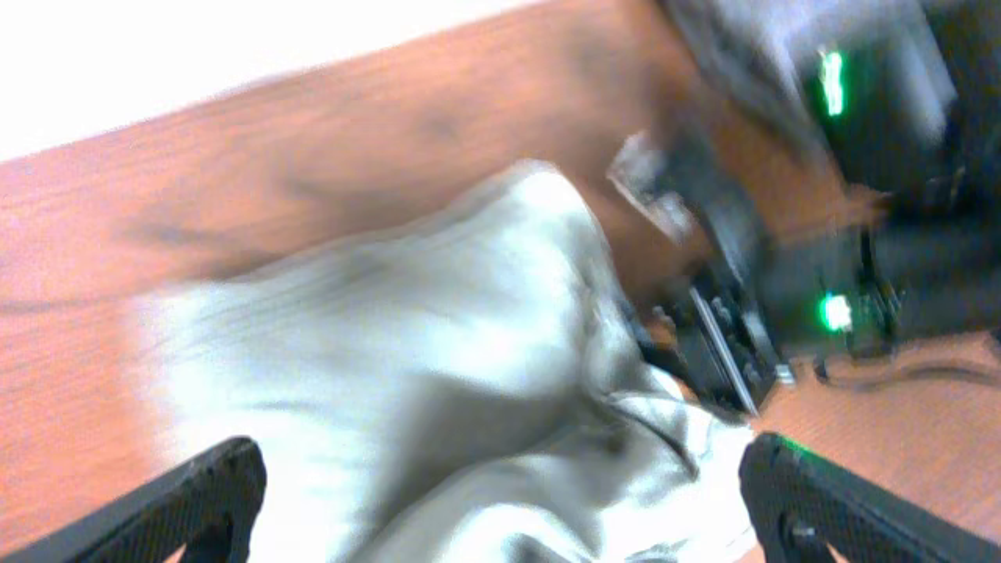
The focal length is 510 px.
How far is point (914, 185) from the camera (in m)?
0.187
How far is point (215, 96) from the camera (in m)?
0.386
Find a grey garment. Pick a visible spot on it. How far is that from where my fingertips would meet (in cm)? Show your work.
Where the fingertips would meet: at (499, 461), depth ≈ 9.5 cm
Grey garment: at (426, 369), depth ≈ 29.5 cm
Forward = object depth - fingertip depth = 29.5 - 9.5 = 20.0 cm
Right of the fingertips ≈ -4.5 cm
Down from the fingertips ≈ 1.7 cm
Total distance = √(forward² + right² + down²) = √(20.0² + (-4.5)² + 1.7²) = 20.6 cm
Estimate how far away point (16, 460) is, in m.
0.288
